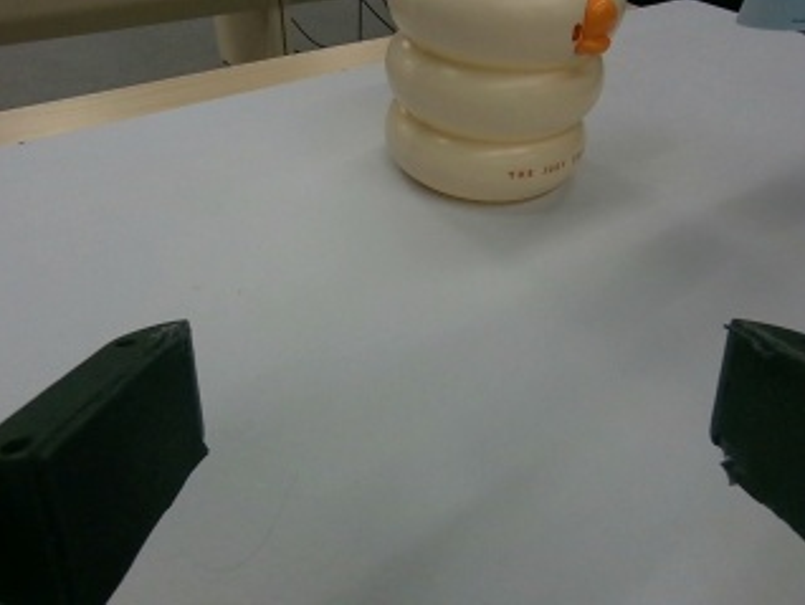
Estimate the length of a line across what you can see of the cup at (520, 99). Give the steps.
Physical size ≈ 9.3 cm
Edges: (391, 99), (596, 99)
Size in pixels = 596 − 391 = 205 px
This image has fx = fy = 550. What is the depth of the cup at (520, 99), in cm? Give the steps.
Depth = focal length × physical size ÷ size in pixels = 550 × 9.3 ÷ 205 = 25.0 cm
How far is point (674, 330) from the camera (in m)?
0.220
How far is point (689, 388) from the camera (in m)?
0.199
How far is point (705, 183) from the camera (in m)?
0.302
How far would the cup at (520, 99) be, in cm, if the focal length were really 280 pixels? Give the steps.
Depth = focal length × physical size ÷ size in pixels = 280 × 9.3 ÷ 205 = 12.7 cm
